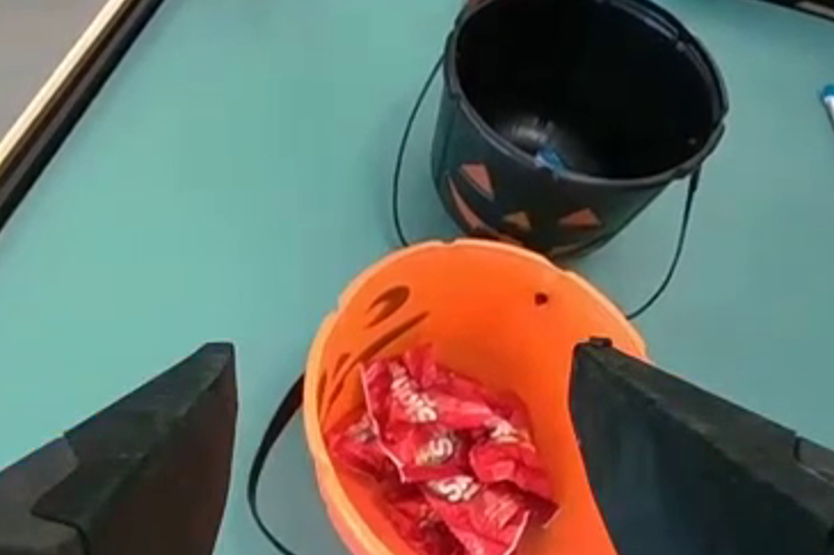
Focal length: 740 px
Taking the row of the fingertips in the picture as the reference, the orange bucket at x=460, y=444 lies below it.
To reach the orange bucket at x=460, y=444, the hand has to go right.
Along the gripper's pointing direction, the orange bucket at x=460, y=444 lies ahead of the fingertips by 26.5 cm.
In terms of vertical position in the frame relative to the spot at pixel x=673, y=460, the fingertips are further up.
